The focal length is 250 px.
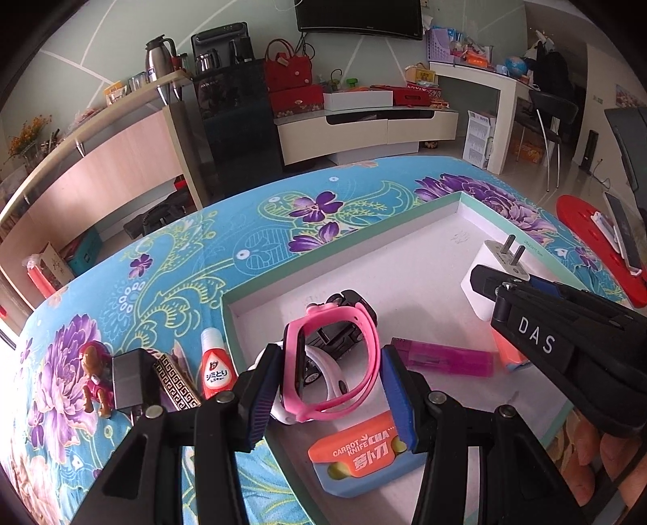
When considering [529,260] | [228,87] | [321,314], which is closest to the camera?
[321,314]

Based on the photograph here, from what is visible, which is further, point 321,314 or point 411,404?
point 321,314

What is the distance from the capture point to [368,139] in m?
1.247

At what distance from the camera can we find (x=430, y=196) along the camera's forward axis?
302 mm

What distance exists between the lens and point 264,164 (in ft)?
3.616

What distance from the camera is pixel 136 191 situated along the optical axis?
3.268 ft

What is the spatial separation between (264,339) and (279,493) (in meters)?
0.120

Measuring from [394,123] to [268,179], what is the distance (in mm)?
820

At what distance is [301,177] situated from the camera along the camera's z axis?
1.145ft

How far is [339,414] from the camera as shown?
0.106m

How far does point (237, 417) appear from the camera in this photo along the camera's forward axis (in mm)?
71

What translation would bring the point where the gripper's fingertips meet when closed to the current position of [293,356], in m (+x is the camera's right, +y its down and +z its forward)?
(-0.017, 0.000, -0.014)

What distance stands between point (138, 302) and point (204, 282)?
3.66 inches

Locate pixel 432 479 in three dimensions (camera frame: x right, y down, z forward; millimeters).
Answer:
(27, 50, 44)

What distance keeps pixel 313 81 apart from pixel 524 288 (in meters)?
1.648

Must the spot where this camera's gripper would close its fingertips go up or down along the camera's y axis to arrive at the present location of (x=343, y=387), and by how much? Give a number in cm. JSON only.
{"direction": "down", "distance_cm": 2.3}

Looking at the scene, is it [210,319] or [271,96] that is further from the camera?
[271,96]

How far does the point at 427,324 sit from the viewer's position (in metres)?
0.184

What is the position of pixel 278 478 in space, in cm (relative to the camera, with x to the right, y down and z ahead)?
(-3.2, 12.5, 12.1)

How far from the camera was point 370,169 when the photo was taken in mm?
355

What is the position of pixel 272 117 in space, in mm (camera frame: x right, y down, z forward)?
(-262, -783, 946)

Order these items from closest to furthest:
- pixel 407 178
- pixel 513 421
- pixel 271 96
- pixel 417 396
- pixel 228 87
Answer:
pixel 513 421 < pixel 417 396 < pixel 407 178 < pixel 228 87 < pixel 271 96

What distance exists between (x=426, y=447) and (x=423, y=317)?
0.136 m

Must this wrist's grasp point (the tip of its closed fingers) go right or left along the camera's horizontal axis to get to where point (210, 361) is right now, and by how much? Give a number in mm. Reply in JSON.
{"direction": "left", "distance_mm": 87}

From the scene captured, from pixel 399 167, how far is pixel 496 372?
0.331 metres

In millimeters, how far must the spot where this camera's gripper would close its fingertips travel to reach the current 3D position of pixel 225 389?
83

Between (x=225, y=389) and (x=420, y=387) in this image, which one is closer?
(x=420, y=387)
